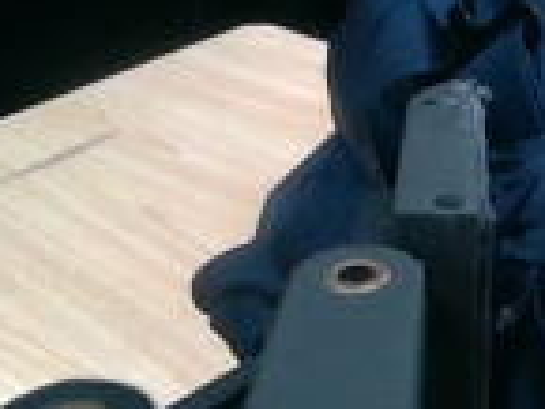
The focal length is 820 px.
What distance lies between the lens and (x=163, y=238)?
476 mm

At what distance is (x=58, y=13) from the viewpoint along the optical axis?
134.2 centimetres

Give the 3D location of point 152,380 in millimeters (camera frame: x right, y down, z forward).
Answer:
(-48, 75, 387)

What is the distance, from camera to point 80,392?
69mm

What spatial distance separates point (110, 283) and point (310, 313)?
1.275 ft

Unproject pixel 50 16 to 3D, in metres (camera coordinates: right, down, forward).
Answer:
(-0.326, -0.289, 1.334)

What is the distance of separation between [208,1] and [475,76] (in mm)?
1471

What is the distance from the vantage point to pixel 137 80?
2.121ft

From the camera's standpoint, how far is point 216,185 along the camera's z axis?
51.4 centimetres

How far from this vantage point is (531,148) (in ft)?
0.331

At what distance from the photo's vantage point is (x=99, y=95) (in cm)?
63.0

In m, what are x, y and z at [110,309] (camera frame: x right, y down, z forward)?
(-0.073, 0.049, 0.432)

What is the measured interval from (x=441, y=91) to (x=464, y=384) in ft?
0.128

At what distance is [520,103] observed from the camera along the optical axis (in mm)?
106

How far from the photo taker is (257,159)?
535 mm

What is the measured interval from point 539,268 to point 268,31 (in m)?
0.643

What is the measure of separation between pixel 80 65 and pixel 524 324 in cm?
137.5

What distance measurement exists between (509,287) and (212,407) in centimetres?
3.6
